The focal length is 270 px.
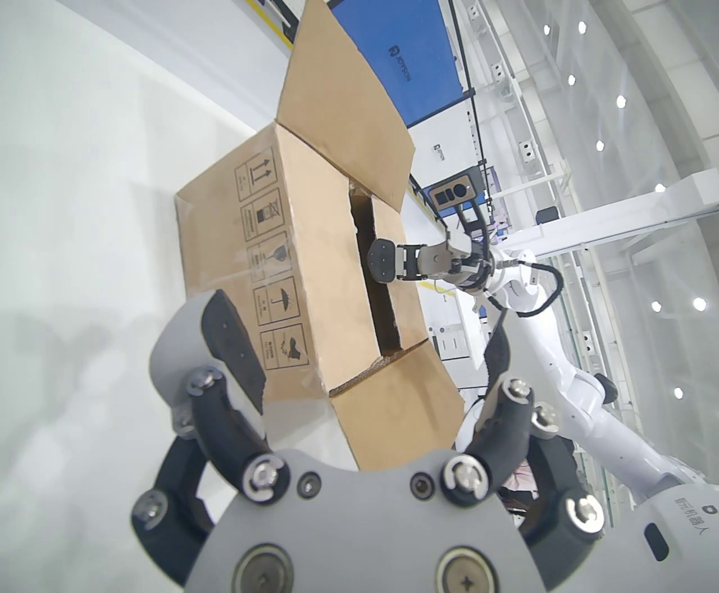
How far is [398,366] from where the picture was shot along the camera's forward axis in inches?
12.37

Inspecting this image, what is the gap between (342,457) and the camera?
0.447 meters

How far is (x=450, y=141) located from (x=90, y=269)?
372.0 cm

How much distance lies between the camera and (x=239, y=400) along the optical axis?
80mm

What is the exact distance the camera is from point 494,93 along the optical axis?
15.752 feet

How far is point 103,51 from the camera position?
246 mm

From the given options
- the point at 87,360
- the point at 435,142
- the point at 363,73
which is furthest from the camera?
the point at 435,142

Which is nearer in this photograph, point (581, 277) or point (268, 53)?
point (268, 53)

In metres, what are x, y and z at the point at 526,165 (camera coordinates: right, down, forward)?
(3.267, -2.694, 5.382)

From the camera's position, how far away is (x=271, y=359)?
21.5 cm

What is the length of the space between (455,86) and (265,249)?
316.0 centimetres

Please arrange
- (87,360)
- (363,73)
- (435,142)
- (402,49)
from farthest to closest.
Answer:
(435,142), (402,49), (363,73), (87,360)

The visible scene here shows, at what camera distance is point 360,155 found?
0.319 meters

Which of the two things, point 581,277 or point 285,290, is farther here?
point 581,277

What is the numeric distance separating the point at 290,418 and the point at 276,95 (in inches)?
73.95

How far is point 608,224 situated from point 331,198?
19.303 ft

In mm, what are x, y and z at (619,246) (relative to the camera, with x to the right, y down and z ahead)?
(5247, -1051, 5283)

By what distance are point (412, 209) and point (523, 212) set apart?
320.2 cm

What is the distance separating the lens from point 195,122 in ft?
1.095

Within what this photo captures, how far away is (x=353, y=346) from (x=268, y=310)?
0.269ft

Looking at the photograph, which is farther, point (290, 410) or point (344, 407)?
point (290, 410)

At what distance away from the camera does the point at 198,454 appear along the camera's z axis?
0.079m

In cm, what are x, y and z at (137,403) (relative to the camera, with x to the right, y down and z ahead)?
(-20.0, 9.3, 22.4)
